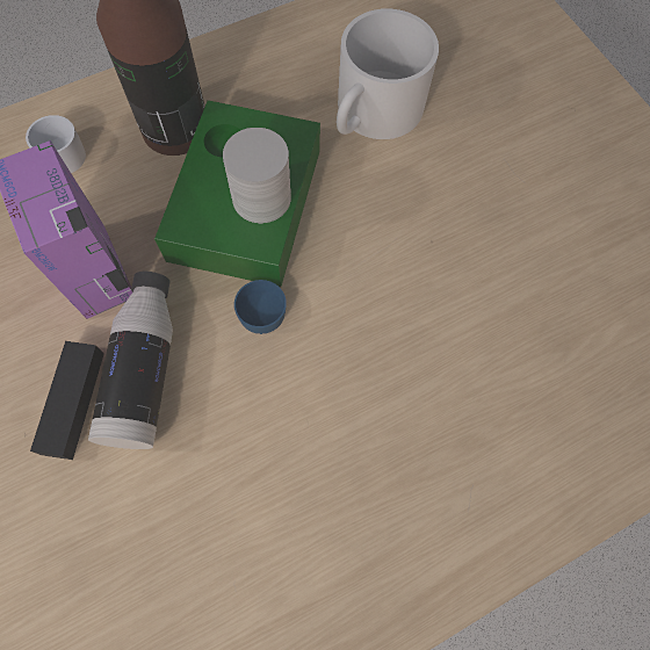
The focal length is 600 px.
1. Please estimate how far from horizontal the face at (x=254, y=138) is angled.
approximately 0 deg
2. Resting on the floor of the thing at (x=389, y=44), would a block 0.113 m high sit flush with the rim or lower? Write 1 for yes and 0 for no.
0
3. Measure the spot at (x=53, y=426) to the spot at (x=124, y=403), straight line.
approximately 0.068 m
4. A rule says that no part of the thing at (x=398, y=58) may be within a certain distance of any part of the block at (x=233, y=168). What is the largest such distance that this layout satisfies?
approximately 0.015 m
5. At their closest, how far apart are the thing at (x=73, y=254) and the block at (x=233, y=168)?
approximately 0.037 m
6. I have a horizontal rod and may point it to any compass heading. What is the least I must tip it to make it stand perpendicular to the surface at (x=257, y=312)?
approximately 90 deg
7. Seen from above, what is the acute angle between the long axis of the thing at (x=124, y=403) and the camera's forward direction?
approximately 1 deg
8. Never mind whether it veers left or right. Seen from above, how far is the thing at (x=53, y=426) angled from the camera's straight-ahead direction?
approximately 5 deg
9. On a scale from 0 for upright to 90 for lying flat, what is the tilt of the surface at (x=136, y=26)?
approximately 28 deg
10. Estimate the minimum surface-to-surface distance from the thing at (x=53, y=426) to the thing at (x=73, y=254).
approximately 0.028 m
